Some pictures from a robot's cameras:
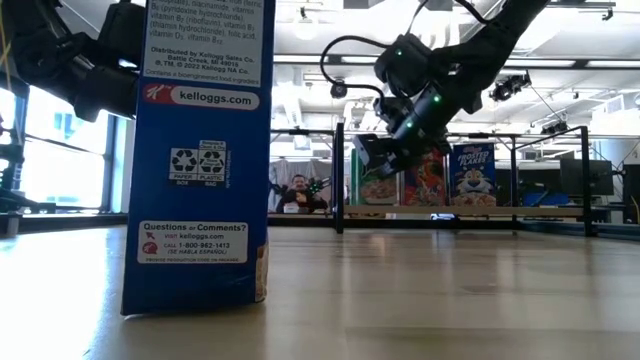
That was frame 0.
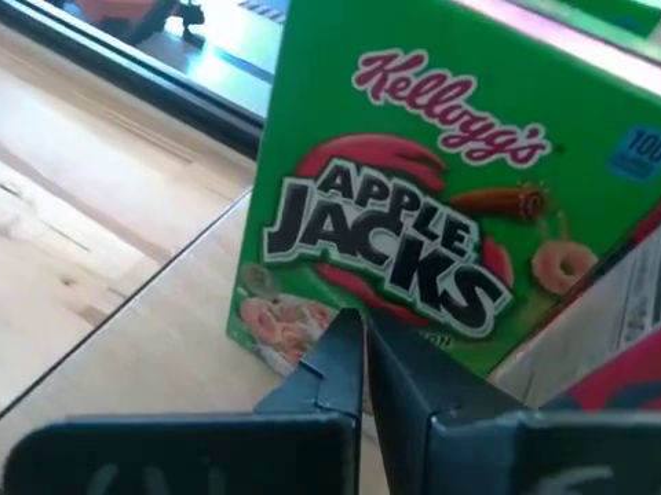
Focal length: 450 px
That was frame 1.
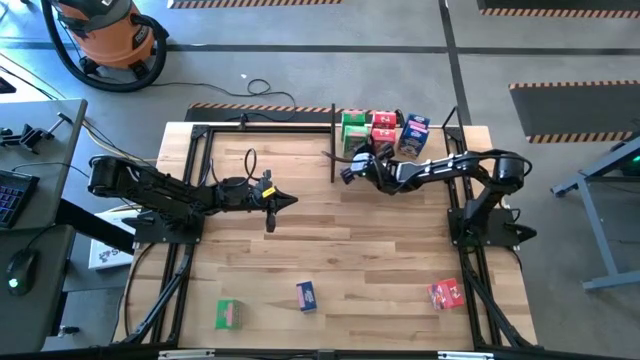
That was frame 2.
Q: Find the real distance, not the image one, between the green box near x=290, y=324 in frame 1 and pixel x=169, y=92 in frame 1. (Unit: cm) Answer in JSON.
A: {"result_cm": 22.2}
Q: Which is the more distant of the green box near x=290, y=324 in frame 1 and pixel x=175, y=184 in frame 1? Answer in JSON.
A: {"result": "pixel x=175, y=184 in frame 1"}
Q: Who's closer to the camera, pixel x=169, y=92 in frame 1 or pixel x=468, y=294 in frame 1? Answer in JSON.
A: {"result": "pixel x=468, y=294 in frame 1"}
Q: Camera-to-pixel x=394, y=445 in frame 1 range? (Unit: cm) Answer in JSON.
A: {"result_cm": 7.9}
